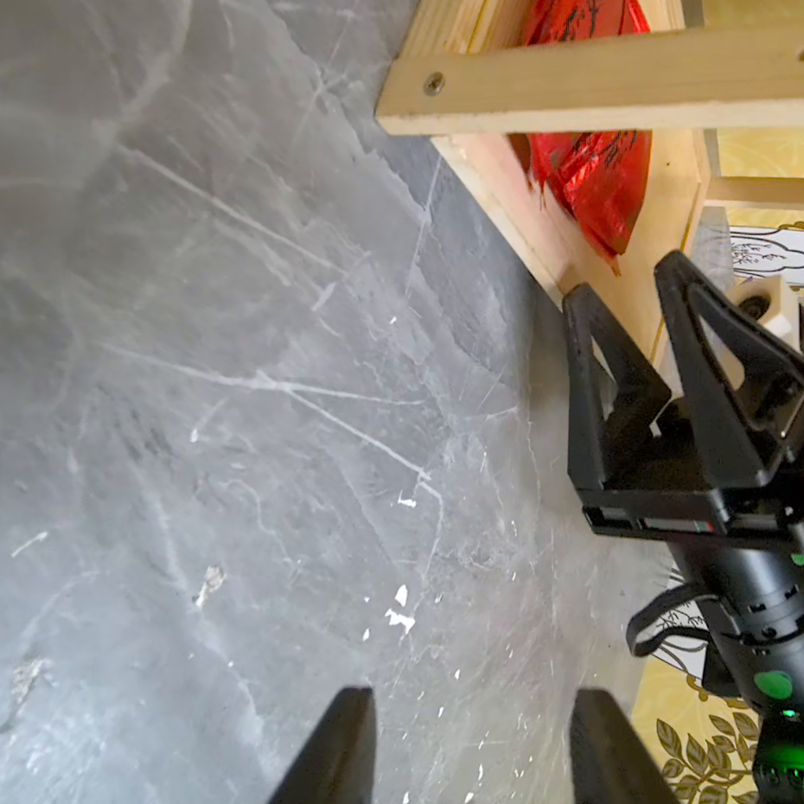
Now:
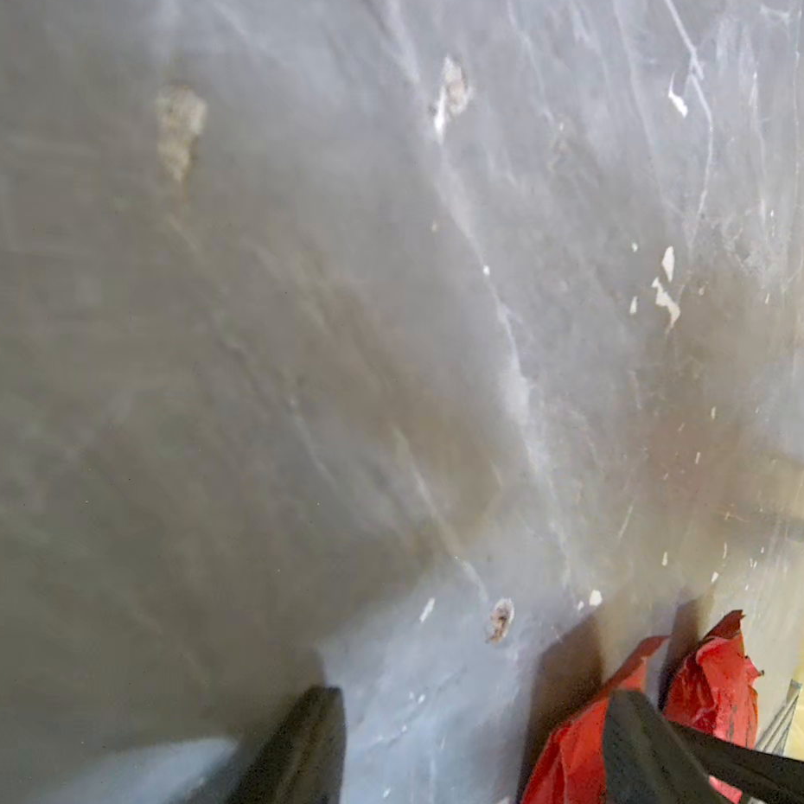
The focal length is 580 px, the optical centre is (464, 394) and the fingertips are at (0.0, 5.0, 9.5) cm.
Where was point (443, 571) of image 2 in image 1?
out of view
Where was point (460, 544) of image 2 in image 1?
out of view
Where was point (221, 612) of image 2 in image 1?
out of view
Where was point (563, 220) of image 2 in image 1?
[298, 611]
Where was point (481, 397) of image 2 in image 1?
[220, 740]
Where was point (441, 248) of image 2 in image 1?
[194, 666]
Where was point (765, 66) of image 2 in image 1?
[495, 444]
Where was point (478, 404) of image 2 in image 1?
[217, 745]
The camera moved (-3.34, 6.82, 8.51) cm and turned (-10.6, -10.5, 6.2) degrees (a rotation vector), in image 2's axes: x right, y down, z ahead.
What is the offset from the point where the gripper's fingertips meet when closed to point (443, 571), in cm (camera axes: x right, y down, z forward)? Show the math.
In image 1: out of view, so can't triangulate
Depth: about 11.7 cm
Right of the camera: about -0.4 cm
Down from the camera: about 3.4 cm
Offset = (right, down, depth) - fingertips = (-0.4, 3.4, 11.7) - (0.0, 5.0, 9.5) = (-0.4, -1.6, 2.2) cm
Would the fingertips close on that exact spot? no
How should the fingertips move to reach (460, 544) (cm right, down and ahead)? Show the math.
In image 1: out of view, so can't triangulate
Depth: about 12.0 cm
Right of the camera: about -0.1 cm
Down from the camera: about 2.9 cm
Offset = (right, down, depth) - fingertips = (-0.1, 2.9, 12.0) - (0.0, 5.0, 9.5) = (-0.1, -2.1, 2.5) cm
Would the fingertips close on that exact spot? no
